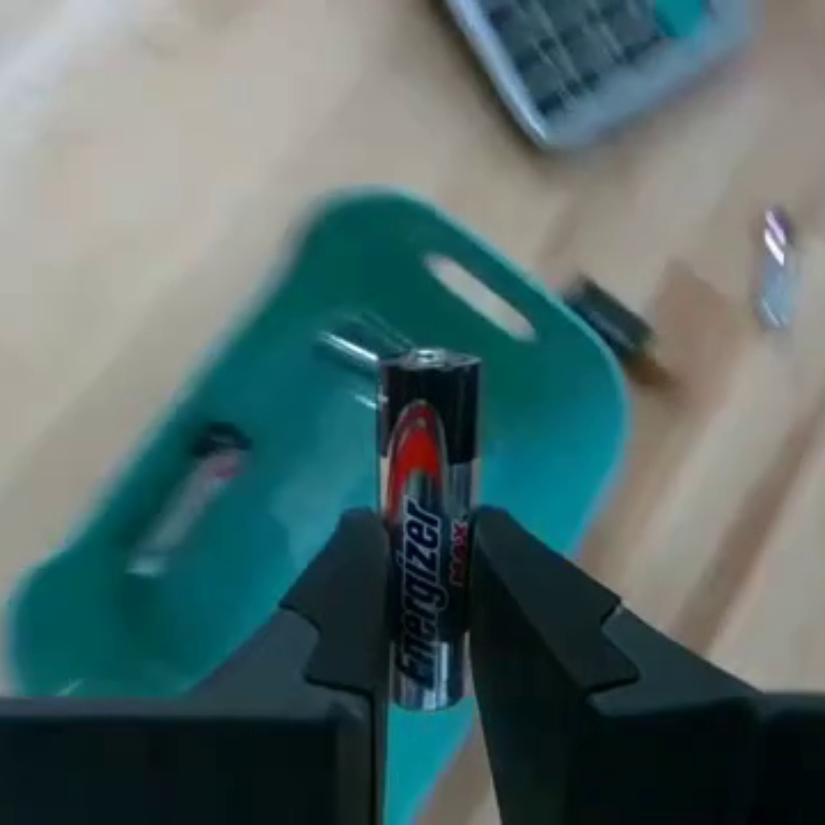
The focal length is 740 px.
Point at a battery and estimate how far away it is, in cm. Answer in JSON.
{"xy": [431, 376], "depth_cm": 9.3}
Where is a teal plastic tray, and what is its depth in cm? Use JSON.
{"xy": [120, 633], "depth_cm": 21.7}
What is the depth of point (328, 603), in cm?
7.4
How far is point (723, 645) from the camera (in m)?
0.263
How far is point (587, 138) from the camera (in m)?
0.278
